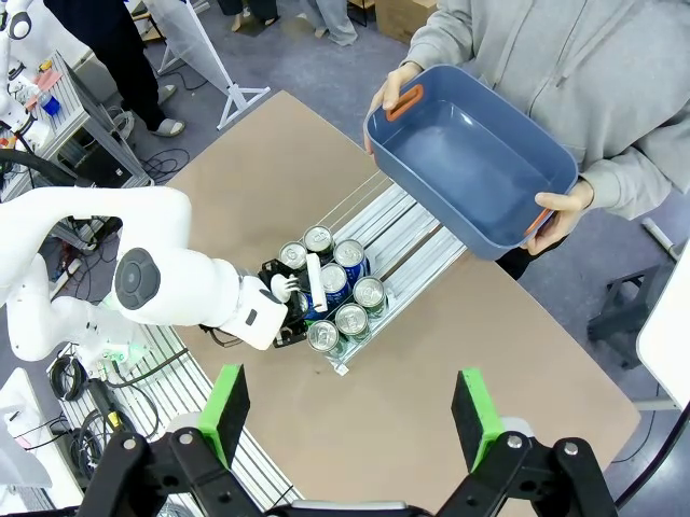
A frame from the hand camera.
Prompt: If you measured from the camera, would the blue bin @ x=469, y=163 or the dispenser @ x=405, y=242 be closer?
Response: The blue bin

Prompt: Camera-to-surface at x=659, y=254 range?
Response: 1560 millimeters

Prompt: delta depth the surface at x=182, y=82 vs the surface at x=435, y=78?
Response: 1698 millimeters

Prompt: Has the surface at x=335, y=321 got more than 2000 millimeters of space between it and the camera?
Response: No

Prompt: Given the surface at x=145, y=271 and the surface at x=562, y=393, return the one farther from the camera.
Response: The surface at x=562, y=393

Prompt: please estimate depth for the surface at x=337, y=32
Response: 2073 millimeters

